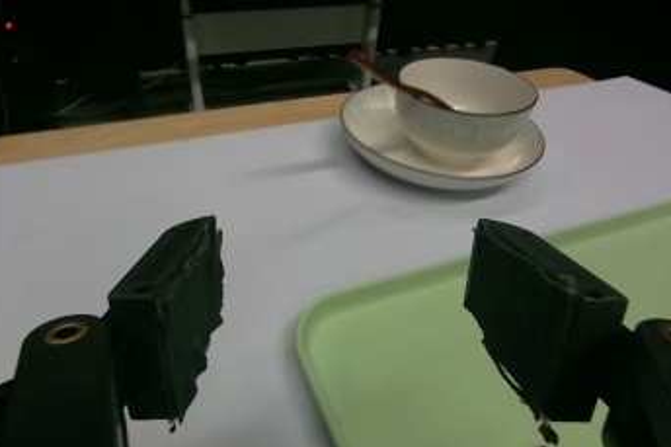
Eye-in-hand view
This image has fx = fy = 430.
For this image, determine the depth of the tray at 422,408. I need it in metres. About 0.212 m.
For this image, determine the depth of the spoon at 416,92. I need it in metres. About 0.328 m.
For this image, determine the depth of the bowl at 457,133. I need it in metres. About 0.327 m.
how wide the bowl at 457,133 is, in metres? About 0.103 m.
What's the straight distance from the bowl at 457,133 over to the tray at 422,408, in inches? About 8.3 in.
